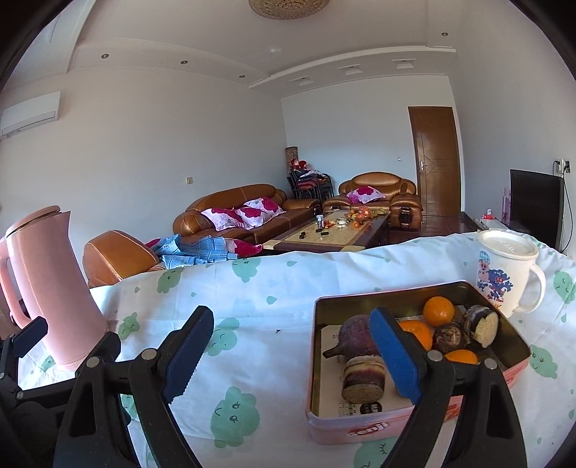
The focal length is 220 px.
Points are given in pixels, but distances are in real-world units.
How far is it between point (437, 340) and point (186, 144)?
317.4 centimetres

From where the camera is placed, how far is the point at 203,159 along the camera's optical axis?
277.8 centimetres

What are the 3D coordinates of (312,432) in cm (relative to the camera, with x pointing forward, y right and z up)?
(11.6, 1.6, -13.0)

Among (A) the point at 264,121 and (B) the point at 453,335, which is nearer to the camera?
(B) the point at 453,335

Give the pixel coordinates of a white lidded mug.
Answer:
(504, 274)

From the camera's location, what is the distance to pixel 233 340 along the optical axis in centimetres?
25.3

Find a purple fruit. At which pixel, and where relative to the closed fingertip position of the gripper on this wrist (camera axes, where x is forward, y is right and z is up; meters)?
(356,336), offset (0.050, 0.057, -0.042)

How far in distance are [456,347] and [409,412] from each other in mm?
99

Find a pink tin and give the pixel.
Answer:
(511, 374)

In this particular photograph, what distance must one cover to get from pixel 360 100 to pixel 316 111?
38.02 inches

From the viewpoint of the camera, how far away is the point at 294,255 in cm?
33.0

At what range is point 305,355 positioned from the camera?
0.725ft

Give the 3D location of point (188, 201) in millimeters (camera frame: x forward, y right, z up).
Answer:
(2639, -1343, 615)

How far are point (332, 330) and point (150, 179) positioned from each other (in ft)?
8.888

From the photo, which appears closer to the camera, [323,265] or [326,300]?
[326,300]

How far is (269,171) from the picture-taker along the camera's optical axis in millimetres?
4004

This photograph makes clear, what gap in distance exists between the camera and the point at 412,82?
282.9cm

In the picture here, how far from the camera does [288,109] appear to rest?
4.182 metres

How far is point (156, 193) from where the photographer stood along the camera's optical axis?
2.235 metres

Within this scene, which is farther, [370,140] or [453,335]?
[370,140]
